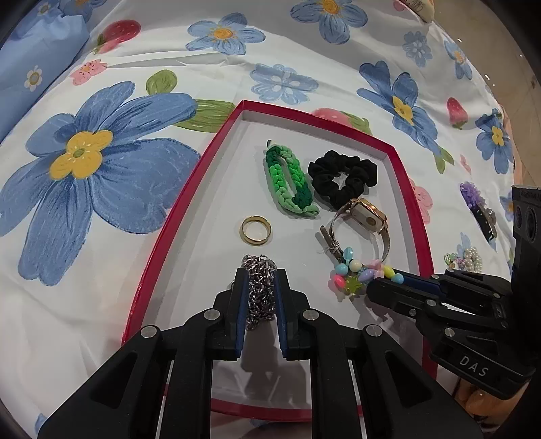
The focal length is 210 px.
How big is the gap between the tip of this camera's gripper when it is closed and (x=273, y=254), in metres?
0.026

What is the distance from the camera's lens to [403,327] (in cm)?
13.0

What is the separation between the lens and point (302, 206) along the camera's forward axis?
17.1 centimetres

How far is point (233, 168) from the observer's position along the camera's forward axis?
7.42 inches

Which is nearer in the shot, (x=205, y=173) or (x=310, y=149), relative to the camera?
(x=205, y=173)

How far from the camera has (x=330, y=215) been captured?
0.180 meters

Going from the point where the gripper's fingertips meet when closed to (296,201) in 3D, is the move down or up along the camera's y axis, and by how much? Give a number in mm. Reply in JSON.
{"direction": "up", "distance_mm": 52}

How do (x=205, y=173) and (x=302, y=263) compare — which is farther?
(x=205, y=173)

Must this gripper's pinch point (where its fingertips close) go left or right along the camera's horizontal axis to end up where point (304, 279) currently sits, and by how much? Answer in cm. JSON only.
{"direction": "right", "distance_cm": 3.2}

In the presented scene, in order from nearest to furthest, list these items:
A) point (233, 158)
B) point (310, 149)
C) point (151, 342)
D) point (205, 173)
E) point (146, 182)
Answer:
1. point (151, 342)
2. point (146, 182)
3. point (205, 173)
4. point (233, 158)
5. point (310, 149)

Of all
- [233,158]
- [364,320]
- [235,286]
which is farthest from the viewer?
[233,158]

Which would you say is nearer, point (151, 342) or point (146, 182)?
point (151, 342)

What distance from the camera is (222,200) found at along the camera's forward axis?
0.169m

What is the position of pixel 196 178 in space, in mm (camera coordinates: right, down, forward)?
(-50, -35, 156)

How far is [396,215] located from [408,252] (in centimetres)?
4.6

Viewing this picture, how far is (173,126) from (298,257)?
0.180 m

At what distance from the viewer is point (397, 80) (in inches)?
13.57

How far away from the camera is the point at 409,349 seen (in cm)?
11.8

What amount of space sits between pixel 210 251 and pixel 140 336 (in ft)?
0.282

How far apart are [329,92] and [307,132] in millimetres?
135

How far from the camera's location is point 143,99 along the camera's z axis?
204mm

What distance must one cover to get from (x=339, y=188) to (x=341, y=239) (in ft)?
0.168

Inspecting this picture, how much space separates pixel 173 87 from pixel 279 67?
0.599ft

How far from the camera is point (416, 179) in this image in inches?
9.57

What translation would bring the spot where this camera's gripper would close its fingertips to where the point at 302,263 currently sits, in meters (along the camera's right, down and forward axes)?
(0.031, -0.004, 0.021)

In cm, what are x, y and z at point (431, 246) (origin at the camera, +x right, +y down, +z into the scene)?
(20.2, 2.9, 18.6)

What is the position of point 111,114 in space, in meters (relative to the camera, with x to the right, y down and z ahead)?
(-0.184, -0.133, 0.182)
